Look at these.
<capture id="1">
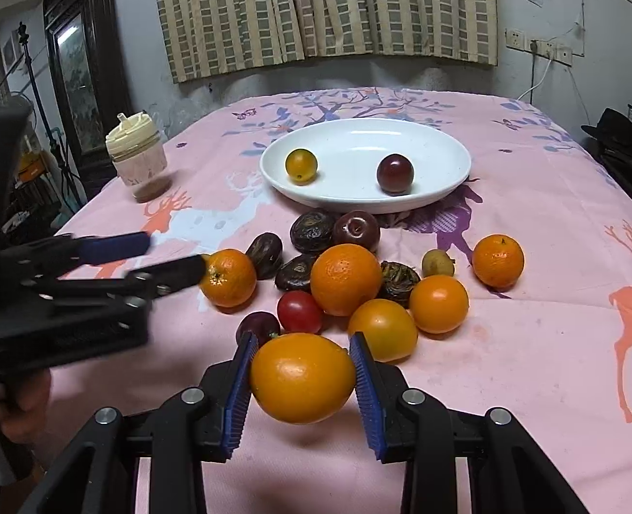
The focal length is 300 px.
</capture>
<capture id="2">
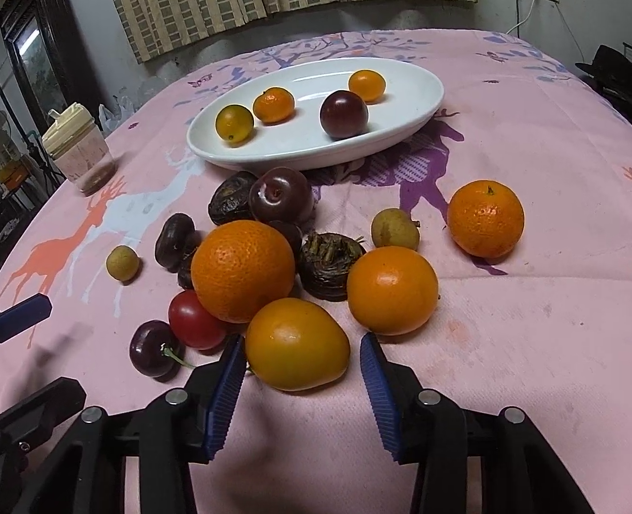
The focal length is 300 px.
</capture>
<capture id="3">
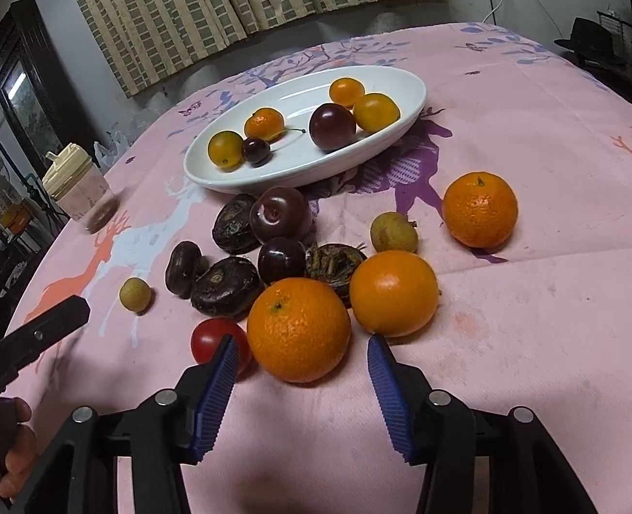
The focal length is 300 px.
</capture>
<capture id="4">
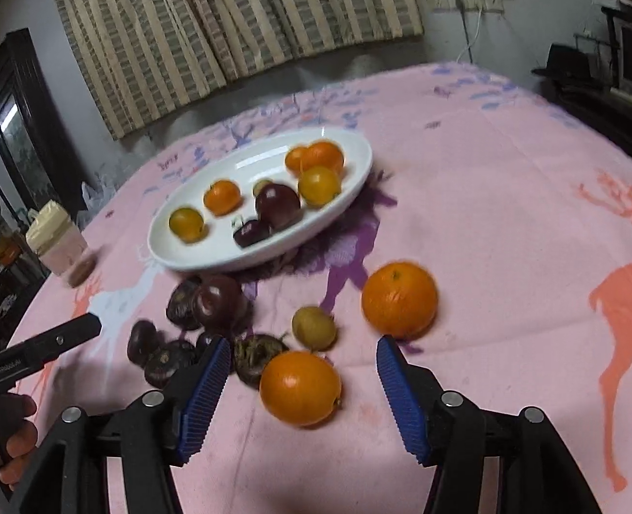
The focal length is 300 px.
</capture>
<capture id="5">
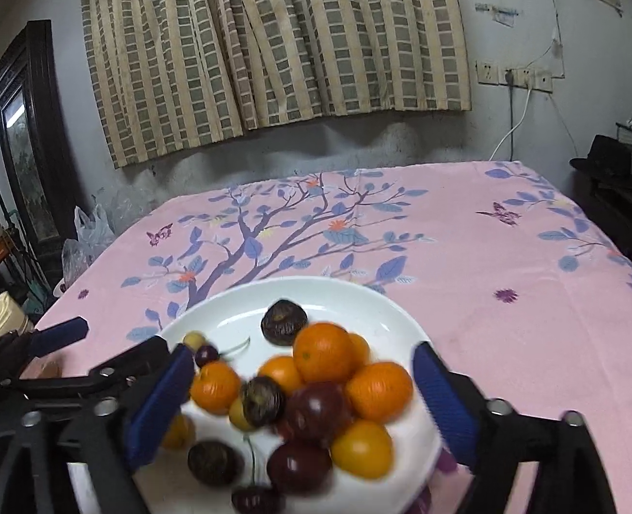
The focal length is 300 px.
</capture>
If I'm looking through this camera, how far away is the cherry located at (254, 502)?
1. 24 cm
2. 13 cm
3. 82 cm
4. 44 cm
2. 13 cm
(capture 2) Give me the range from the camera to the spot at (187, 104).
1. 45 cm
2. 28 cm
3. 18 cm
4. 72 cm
1. 45 cm
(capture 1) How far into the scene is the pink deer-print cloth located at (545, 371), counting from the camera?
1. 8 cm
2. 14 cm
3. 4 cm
2. 14 cm
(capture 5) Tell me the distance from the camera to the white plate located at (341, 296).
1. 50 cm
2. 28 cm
2. 28 cm
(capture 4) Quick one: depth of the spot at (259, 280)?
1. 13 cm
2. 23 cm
2. 23 cm
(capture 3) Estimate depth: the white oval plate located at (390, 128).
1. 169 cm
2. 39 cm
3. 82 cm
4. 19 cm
4. 19 cm
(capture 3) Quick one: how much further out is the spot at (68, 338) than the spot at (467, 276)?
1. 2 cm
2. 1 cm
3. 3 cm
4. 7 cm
4. 7 cm
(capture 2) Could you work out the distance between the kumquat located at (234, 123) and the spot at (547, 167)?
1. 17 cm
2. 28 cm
2. 28 cm
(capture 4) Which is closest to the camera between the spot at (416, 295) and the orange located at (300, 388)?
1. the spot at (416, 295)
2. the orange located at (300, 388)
2. the orange located at (300, 388)
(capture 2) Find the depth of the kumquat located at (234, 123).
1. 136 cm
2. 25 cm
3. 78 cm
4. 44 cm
2. 25 cm
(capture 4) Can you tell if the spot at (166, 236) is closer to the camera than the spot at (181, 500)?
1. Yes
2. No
2. No
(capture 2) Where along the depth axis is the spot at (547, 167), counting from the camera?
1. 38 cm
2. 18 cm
2. 18 cm
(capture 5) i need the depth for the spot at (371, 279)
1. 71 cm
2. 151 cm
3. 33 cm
3. 33 cm
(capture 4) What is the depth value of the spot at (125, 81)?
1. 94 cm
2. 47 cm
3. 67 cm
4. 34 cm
1. 94 cm
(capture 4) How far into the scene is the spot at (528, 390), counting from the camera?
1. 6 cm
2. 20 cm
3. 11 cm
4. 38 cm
3. 11 cm
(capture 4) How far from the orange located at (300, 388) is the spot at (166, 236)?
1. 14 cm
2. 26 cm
2. 26 cm
